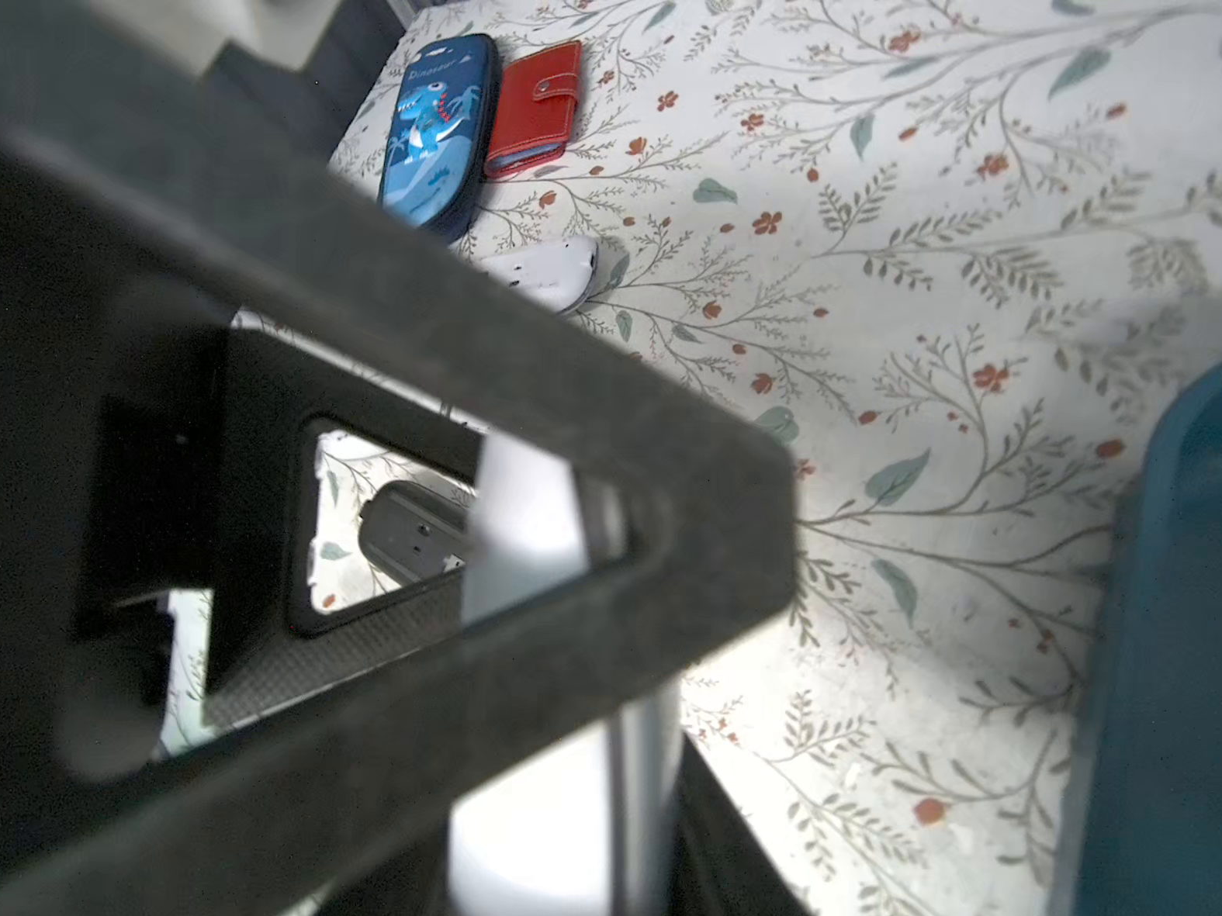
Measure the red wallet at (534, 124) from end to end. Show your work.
Actual size ≈ 10.6 cm
Endpoints: (525, 171), (549, 48)
Size in the image = √((549 - 525)² + (171 - 48)²) = 125 px
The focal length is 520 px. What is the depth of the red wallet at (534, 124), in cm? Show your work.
Distance from the camera = focal length · actual size / size in the image = 520 · 10.6 / 125 = 44.1 cm
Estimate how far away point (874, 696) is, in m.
0.215
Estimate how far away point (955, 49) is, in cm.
29.9
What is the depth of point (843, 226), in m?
0.292
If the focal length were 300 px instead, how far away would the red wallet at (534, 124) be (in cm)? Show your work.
Distance from the camera = focal length · actual size / size in the image = 300 · 10.6 / 125 = 25.4 cm
